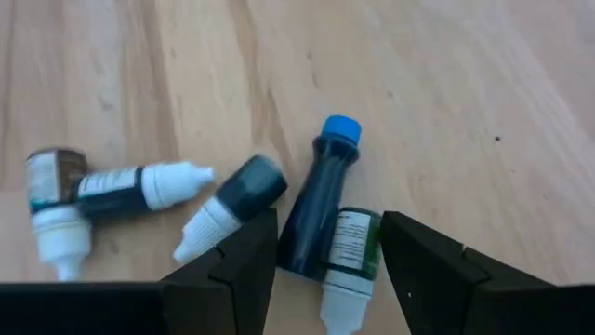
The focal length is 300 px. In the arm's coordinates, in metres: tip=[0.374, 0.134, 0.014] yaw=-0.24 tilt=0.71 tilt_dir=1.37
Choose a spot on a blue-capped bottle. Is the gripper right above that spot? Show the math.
Blue-capped bottle: pixel (320, 201)
Going straight down, the gripper lands at: (327, 219)
Error right in the picture ≈ -0.002 m
Error up in the picture ≈ 0.006 m
Picture right, in the arm's axes = (cos(yaw), sin(yaw)) = (cos(-0.24), sin(-0.24)) = (0.971, -0.238)
Picture up, in the arm's axes = (-sin(yaw), cos(yaw)) = (0.238, 0.971)
Move = error right × picture right + error up × picture up = -0.002 × (0.971, -0.238) + 0.006 × (0.238, 0.971) = (-0.001, 0.006) m
Target = tip + move = (0.374, 0.134) + (-0.001, 0.006) = (0.373, 0.140) m
Length of the move = √((-0.001)² + 0.006²) = 0.006 m
Lined up (within 0.02 m)? 0.006 < 0.02, so yes
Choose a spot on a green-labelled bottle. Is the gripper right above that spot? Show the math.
Green-labelled bottle: pixel (351, 256)
Going straight down, the gripper lands at: (327, 219)
Error right in the picture ≈ 0.007 m
Error up in the picture ≈ -0.014 m
Picture right, in the arm's axes = (cos(yaw), sin(yaw)) = (cos(-0.24), sin(-0.24)) = (0.971, -0.238)
Picture up, in the arm's axes = (-sin(yaw), cos(yaw)) = (0.238, 0.971)
Move = error right × picture right + error up × picture up = 0.007 × (0.971, -0.238) + (-0.014) × (0.238, 0.971) = (0.003, -0.015) m
Target = tip + move = (0.374, 0.134) + (0.003, -0.015) = (0.377, 0.119) m
Length of the move = √(0.003² + (-0.015)²) = 0.015 m
Lined up (within 0.02 m)? 0.015 < 0.02, so yes
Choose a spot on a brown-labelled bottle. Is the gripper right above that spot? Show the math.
Brown-labelled bottle: pixel (46, 181)
Going straight down, the gripper lands at: (327, 219)
Error right in the picture ≈ -0.102 m
Error up in the picture ≈ 0.012 m
Picture right, in the arm's axes = (cos(yaw), sin(yaw)) = (cos(-0.24), sin(-0.24)) = (0.971, -0.238)
Picture up, in the arm's axes = (-sin(yaw), cos(yaw)) = (0.238, 0.971)
Move = error right × picture right + error up × picture up = -0.102 × (0.971, -0.238) + 0.012 × (0.238, 0.971) = (-0.096, 0.036) m
Target = tip + move = (0.374, 0.134) + (-0.096, 0.036) = (0.278, 0.170) m
Length of the move = √((-0.096)² + 0.036²) = 0.103 m
Lined up (within 0.02 m)? 0.103 ≥ 0.02, so no
